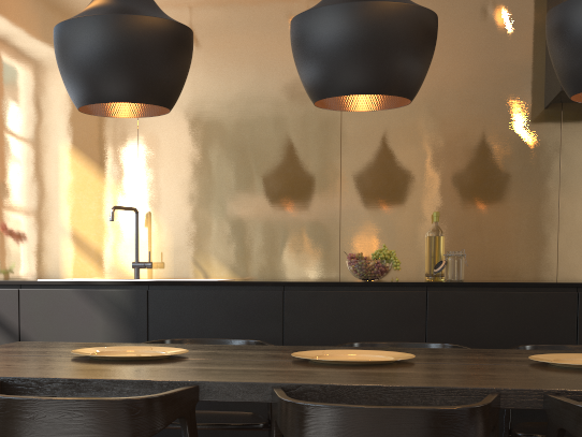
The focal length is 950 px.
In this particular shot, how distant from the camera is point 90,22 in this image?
8.74 feet

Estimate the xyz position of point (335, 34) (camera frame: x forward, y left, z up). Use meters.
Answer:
(2.60, -0.11, 0.48)

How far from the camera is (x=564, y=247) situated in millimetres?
4830

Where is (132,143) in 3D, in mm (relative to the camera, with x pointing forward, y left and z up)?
(5099, 845, 398)

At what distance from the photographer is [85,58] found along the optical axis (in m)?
2.68

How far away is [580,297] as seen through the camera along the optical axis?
4.12 metres

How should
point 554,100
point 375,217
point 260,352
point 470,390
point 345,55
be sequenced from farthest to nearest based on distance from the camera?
point 375,217
point 554,100
point 260,352
point 345,55
point 470,390

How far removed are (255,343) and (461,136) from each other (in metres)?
1.84

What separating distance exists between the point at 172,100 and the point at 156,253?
2.33 m

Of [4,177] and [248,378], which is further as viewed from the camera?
[4,177]

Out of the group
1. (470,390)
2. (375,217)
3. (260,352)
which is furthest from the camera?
(375,217)

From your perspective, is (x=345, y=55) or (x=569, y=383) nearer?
(x=569, y=383)

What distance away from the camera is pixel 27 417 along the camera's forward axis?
1.95 m

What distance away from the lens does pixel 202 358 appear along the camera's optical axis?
279 centimetres

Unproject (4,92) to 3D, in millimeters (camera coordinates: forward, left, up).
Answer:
(5193, 1558, 683)

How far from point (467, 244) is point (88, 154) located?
205 centimetres

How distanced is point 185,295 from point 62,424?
237cm

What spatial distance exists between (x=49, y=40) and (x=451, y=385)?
370 centimetres

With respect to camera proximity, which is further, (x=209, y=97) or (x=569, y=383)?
(x=209, y=97)

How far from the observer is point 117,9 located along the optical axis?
8.88ft

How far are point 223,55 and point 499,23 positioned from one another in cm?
138

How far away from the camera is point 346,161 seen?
497cm

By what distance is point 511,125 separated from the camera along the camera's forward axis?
16.0 feet
